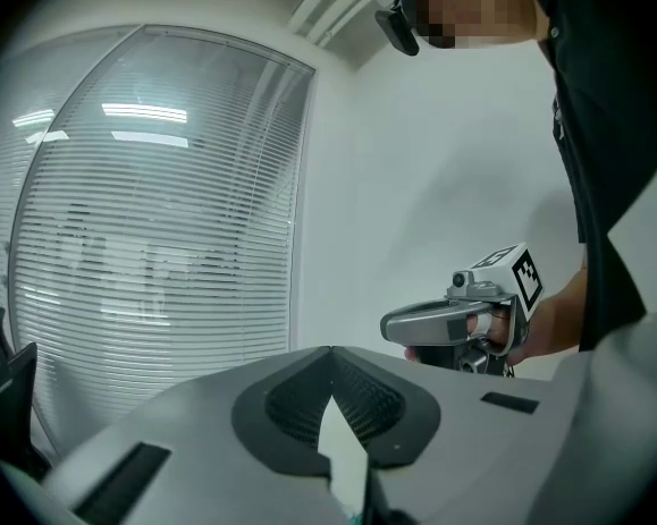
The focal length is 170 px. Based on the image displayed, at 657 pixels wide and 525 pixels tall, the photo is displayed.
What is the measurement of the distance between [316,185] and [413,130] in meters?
0.46

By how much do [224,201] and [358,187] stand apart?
1.716 ft

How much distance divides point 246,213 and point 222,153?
24.6 cm

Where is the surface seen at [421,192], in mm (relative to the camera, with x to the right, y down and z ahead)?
(321, -246, 523)

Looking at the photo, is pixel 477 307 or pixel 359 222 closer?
pixel 477 307

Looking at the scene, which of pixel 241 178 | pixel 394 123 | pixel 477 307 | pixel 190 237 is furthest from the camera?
pixel 394 123

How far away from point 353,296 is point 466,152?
25.49 inches

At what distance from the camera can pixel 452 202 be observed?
44.0 centimetres

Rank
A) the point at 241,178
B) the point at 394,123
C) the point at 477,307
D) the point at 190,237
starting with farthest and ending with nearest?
1. the point at 394,123
2. the point at 241,178
3. the point at 190,237
4. the point at 477,307

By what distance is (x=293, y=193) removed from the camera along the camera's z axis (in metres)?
0.64

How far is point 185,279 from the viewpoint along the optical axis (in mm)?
434

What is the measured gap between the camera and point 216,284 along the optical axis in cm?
48.4

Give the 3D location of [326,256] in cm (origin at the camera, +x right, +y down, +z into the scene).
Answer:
(-0.9, -2.3, 67.9)

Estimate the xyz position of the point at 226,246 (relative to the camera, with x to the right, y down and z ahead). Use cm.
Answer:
(-32.8, -5.1, 50.8)

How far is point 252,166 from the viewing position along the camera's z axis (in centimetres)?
56.0

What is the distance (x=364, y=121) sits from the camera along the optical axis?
2.400 ft

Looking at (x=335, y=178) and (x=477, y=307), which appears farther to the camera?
(x=335, y=178)

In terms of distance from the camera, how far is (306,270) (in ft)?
2.07

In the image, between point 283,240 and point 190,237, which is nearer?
point 190,237

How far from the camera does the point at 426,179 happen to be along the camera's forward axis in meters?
0.51

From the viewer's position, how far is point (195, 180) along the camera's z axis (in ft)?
1.49

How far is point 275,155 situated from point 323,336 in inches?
29.35

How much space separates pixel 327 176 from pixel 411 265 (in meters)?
0.51
